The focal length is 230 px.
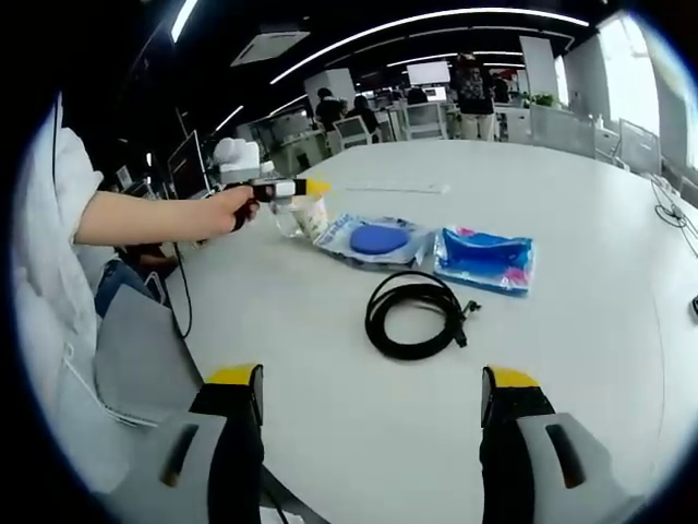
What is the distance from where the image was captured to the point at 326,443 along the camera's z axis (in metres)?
0.168

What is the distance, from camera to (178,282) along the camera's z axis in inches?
20.64

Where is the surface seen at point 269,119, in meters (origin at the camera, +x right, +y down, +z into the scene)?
(-2.260, -3.463, 4.214)

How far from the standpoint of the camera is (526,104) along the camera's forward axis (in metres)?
2.937

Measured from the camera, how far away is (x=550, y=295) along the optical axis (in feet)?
0.715

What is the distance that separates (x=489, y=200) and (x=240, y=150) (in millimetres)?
464

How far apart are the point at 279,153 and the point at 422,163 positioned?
15.892 feet

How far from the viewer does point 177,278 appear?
54.5cm

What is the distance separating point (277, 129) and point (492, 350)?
577.2cm

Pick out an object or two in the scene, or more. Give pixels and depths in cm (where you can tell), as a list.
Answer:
- coiled black cable (417, 316)
- cup (309, 218): 41.3 cm
- disc bag (375, 239): 37.8 cm

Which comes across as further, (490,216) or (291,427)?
(490,216)

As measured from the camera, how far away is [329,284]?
1.116ft

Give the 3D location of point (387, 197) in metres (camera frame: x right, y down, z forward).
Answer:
(0.050, -0.168, 0.527)

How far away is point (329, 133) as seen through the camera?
3.076 metres

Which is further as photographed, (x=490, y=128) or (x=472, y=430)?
(x=490, y=128)

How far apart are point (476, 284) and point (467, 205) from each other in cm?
21.8

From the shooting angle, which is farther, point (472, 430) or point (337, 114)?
point (337, 114)

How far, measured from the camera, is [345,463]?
150 mm
